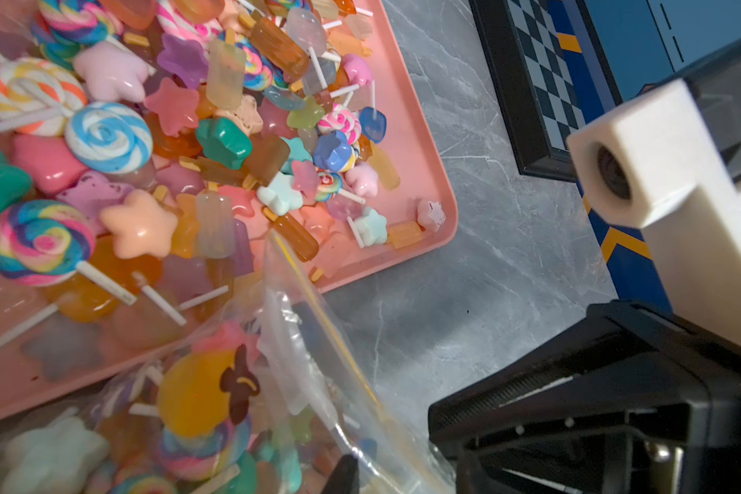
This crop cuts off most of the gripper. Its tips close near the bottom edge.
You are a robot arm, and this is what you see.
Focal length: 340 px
Input: How far do the arm's fingertips sit from the ziploc bag seen at x=159, y=482?
[A] 2.9 centimeters
[B] 1.7 centimeters
[C] 7.7 centimeters
[D] 4.7 centimeters
Output: [C]
Input: How far ahead along the tool axis is the swirl lollipop seen at x=108, y=135 from the TCP?
[A] 8.0 centimeters
[B] 3.7 centimeters
Output: [A]
Input: how far to strafe and how far to raise or lower to aim at the swirl lollipop seen at x=108, y=135
[A] 11.7 centimeters to the left, then 7.3 centimeters up
[B] 11.7 centimeters to the right, then 7.3 centimeters up
[C] 11.7 centimeters to the right, then 7.3 centimeters down
[D] 11.7 centimeters to the left, then 7.3 centimeters down
Output: [A]
